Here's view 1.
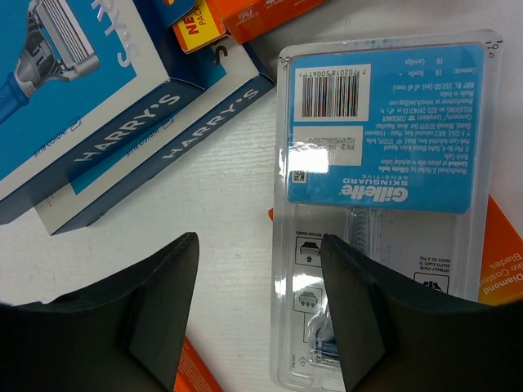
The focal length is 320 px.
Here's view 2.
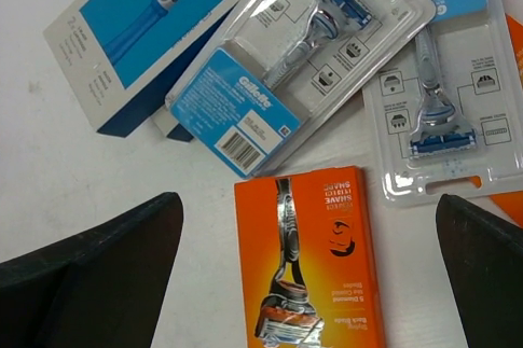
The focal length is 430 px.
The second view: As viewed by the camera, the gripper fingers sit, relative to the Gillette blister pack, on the left.
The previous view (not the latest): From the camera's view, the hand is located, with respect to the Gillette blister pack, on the left.
